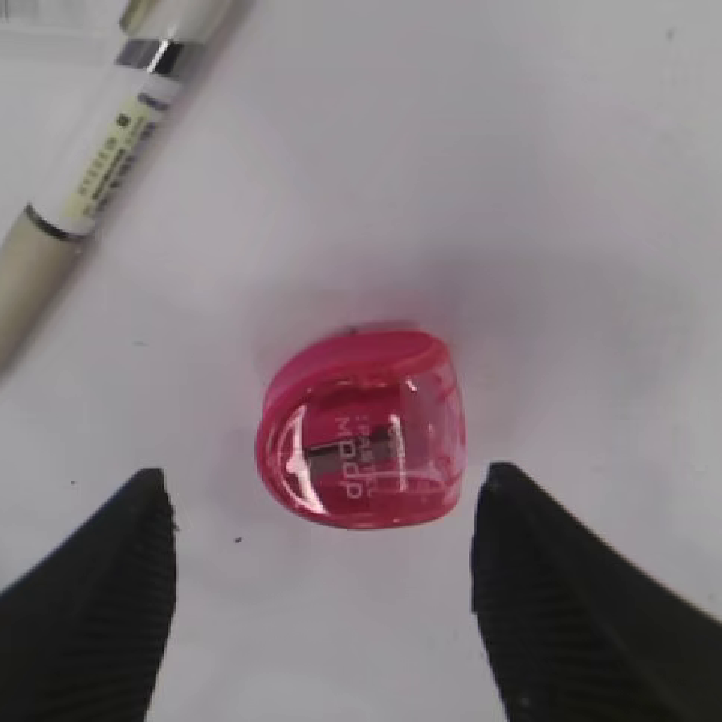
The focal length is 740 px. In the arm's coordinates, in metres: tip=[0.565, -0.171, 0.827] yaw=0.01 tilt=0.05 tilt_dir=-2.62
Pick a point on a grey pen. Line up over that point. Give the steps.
Grey pen: at (44, 244)
Spot straight below the gripper: (321, 423)
Offset right in the picture: about -0.051 m
Offset up in the picture: about 0.031 m
Picture right, in the arm's axes = (cos(yaw), sin(yaw)) = (cos(0.01), sin(0.01)) = (1.000, 0.010)
Picture up, in the arm's axes = (-sin(yaw), cos(yaw)) = (-0.010, 1.000)
Move = offset right * picture right + offset up * picture up = -0.051 * (1.000, 0.010) + 0.031 * (-0.010, 1.000) = (-0.051, 0.030) m
Goal = tip + move = (0.565, -0.171) + (-0.051, 0.030) = (0.514, -0.141) m
Length of the move = sqrt((-0.051)^2 + 0.030^2) = 0.059 m
Lined up already (within 0.02 m)? 0.059 >= 0.02, so no
